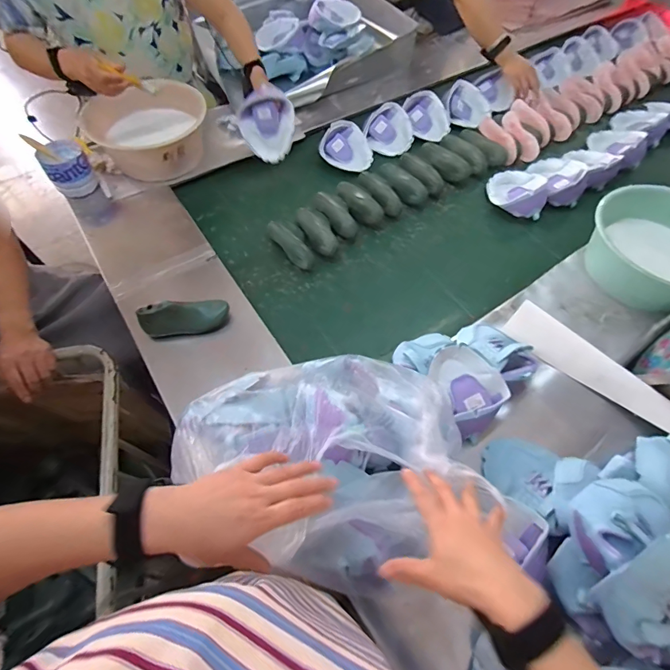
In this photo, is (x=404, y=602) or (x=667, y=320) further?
(x=667, y=320)

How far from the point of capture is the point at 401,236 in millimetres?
1001

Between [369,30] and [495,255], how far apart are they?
2.825 ft

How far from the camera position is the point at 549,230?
1.002 meters

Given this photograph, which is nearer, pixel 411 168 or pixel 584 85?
pixel 411 168

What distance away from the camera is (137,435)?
3.082 ft

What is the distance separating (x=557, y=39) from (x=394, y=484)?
5.920 feet

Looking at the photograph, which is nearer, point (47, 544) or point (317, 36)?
point (47, 544)

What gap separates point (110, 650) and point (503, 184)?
1204mm

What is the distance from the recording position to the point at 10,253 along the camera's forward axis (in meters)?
0.699

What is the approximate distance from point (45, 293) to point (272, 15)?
1.100 m

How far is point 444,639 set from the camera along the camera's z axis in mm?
550

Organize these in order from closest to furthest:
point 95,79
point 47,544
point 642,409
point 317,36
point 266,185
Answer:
point 47,544, point 642,409, point 95,79, point 266,185, point 317,36

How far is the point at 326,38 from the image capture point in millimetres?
1238

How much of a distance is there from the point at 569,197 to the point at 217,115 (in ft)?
3.530

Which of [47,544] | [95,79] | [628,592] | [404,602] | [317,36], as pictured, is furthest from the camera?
[317,36]

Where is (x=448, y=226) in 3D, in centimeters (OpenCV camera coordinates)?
(30.4, -29.1, 102.3)

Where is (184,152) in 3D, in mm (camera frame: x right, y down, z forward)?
(-388, -471, 985)

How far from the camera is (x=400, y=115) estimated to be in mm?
1160

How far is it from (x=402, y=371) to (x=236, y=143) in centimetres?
91.6

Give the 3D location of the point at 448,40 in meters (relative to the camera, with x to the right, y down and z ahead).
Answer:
(0.440, -1.140, 1.472)

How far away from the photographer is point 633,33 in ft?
4.870

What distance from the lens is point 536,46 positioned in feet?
4.648
